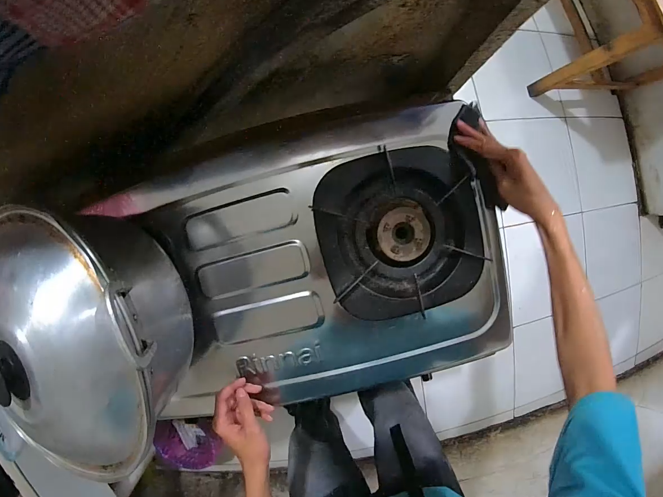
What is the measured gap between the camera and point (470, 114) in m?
0.425

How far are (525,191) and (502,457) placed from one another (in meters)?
1.146

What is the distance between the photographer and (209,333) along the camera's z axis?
0.479 metres

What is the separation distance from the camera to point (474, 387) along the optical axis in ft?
3.865

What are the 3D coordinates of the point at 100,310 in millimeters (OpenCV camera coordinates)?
(-195, 49, 240)

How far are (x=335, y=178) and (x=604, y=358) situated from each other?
40.5 cm

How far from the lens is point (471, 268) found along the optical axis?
44.9cm

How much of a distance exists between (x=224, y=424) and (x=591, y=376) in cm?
46.6

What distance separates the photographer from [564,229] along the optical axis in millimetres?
364

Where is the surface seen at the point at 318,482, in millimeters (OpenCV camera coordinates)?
(-35, 491, 606)

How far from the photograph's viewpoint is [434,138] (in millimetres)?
455

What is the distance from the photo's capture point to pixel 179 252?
17.79 inches

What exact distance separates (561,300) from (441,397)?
1.006m

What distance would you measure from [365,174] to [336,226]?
0.256ft

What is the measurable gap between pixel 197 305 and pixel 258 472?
0.251 meters

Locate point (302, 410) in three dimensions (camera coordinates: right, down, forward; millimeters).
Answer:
(-91, 483, 951)

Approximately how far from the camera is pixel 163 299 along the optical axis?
0.349 m

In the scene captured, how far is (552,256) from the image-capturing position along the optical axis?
36.1cm
